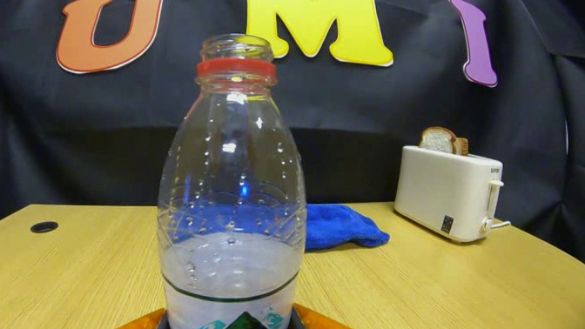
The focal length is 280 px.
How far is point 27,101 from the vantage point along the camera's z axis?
0.413m

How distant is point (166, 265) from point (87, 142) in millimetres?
537

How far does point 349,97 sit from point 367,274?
1.273ft

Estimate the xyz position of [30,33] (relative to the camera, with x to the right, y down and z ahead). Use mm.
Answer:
(-622, -434, 396)

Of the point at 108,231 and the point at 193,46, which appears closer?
the point at 108,231

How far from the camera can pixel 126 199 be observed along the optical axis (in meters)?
0.499

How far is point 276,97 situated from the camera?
1.688 feet

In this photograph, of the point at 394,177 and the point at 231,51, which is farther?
the point at 394,177

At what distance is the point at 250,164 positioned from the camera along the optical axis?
8.7 centimetres

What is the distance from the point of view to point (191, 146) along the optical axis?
8.8 centimetres

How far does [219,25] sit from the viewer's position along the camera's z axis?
0.497 meters

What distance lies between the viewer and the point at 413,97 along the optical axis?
1.911 feet

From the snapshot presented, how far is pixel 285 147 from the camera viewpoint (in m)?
0.097

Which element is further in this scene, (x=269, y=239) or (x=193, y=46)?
(x=193, y=46)

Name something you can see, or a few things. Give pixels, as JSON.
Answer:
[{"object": "uncapped water bottle", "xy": [232, 228]}]

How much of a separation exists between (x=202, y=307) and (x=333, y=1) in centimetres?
66.4

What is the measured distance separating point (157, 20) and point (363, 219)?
0.608 meters

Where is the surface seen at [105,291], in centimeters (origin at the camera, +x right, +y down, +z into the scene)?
(-18.3, 14.3, 20.4)
